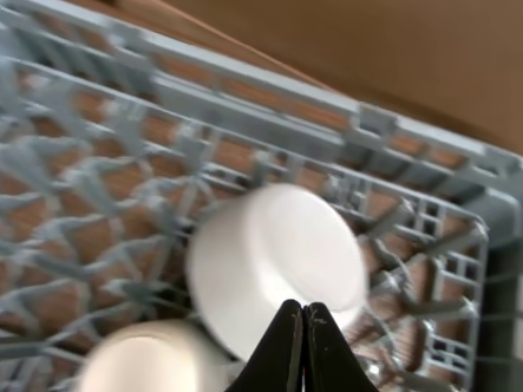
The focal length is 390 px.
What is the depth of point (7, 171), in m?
0.299
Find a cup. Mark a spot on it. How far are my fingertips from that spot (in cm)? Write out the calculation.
Where the fingertips would meet: pixel (300, 318), depth ≈ 9.5 cm
Cup: pixel (144, 359), depth ≈ 18.0 cm
Ahead = object depth − fingertip depth = 18.0 − 9.5 = 8.5 cm
Right of the fingertips ≈ -7.5 cm
Down from the fingertips ≈ 5.0 cm
Total distance = √(ahead² + right² + down²) = √(8.5² + (-7.5)² + 5.0²) = 12.4 cm
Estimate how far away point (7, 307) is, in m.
0.264
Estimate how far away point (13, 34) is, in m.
0.302
